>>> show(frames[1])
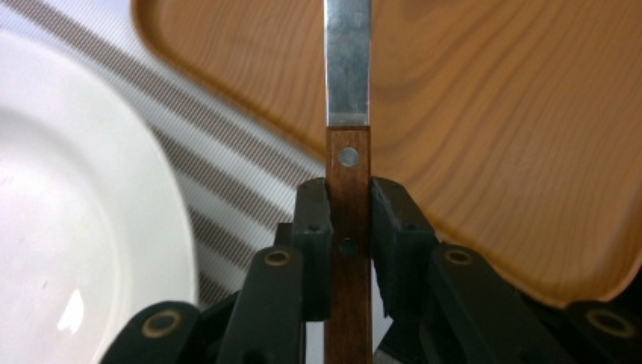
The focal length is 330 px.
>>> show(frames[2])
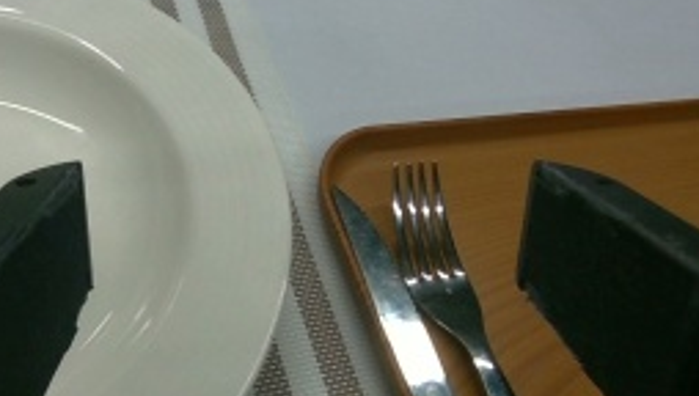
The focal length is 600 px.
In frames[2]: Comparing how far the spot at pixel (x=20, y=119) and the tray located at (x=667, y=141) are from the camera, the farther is the tray located at (x=667, y=141).
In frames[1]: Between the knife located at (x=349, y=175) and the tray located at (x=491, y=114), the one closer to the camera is the knife.
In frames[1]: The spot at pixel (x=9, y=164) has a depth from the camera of 6 in.
